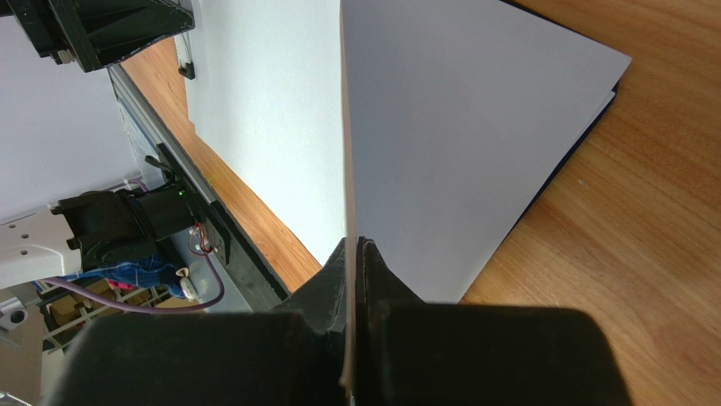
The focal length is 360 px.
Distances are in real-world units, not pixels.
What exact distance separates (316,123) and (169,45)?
23.1 centimetres

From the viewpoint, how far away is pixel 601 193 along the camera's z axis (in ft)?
0.36

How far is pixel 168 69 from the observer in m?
0.38

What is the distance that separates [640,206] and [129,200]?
51.7 cm

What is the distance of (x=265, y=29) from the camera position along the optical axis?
0.693 ft

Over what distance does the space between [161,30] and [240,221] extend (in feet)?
0.68

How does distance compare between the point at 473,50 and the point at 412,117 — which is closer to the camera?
the point at 473,50

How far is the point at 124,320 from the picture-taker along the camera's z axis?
33 mm

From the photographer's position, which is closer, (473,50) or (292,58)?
(473,50)

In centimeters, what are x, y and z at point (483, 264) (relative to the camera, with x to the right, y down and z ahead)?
(5.6, 2.8, 15.9)

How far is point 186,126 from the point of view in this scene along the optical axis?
0.42m

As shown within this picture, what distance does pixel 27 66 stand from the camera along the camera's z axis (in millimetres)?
541

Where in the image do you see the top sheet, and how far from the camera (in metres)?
[474,127], 0.135 metres

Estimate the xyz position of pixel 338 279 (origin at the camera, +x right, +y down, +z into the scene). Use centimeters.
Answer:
(-0.5, 2.1, 9.6)

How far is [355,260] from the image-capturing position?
0.368 ft

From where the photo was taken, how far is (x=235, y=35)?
9.47 inches

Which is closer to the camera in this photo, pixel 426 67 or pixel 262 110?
pixel 426 67
